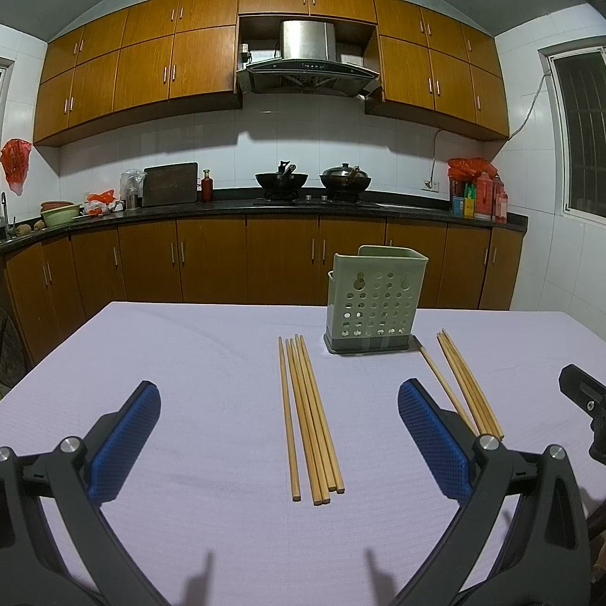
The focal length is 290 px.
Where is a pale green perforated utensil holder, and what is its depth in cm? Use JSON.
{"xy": [375, 298], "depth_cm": 37.6}
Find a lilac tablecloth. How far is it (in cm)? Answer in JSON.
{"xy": [198, 382], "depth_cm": 33.9}
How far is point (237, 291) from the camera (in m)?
1.60
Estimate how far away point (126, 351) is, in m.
0.40
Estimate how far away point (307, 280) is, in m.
1.59
